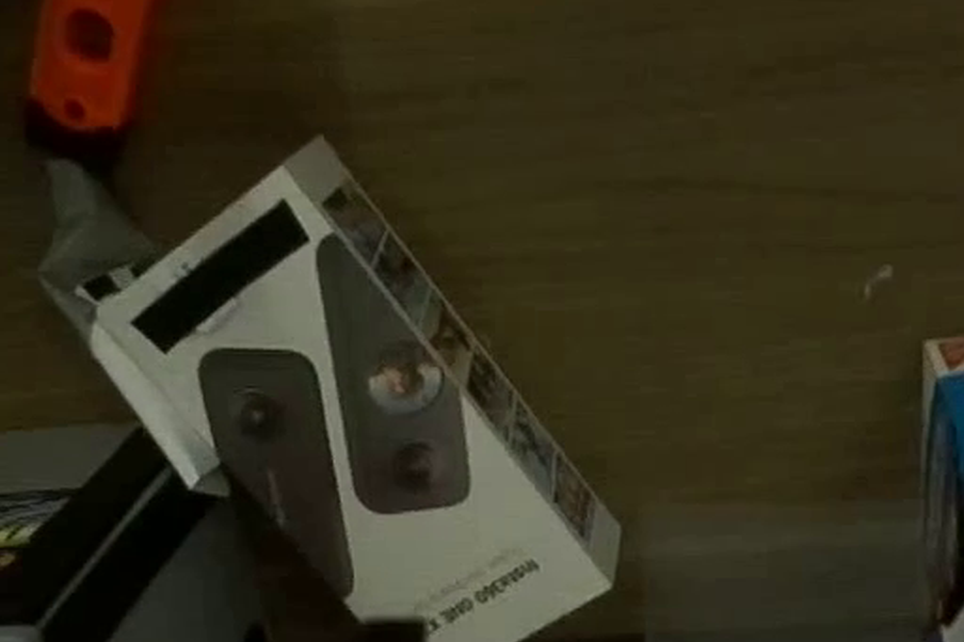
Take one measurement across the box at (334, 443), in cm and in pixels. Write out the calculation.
True span ≈ 12.2 cm
Endpoints: (257, 502), (475, 337)
Span in pixels = √((475 - 257)² + (502 - 337)²) = 273 px
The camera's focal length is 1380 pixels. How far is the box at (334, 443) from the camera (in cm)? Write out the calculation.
Depth = focal length · true span / span in pixels = 1380 · 12.2 / 273 = 61.7 cm
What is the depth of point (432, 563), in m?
0.623
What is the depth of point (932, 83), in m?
0.565
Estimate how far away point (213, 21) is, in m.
0.593
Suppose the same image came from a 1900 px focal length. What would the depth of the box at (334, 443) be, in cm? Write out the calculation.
Depth = focal length · true span / span in pixels = 1900 · 12.2 / 273 = 84.9 cm
